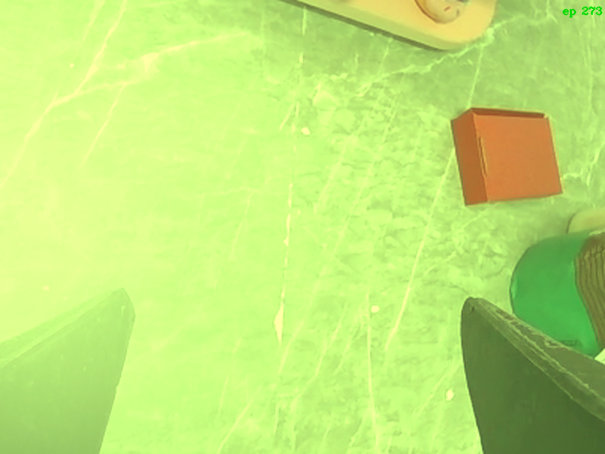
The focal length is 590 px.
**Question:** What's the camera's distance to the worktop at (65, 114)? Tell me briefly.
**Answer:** About 32.9 cm.

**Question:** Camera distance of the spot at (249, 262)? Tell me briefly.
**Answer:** Maybe 38.5 cm.

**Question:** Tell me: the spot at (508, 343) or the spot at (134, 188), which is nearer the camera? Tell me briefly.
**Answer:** the spot at (508, 343)

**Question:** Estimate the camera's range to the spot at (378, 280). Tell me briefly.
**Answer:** Somewhere near 45.0 cm.

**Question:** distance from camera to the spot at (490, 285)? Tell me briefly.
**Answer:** About 53.2 cm from the camera.

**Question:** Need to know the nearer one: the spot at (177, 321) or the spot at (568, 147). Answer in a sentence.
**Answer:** The spot at (177, 321) is in front.

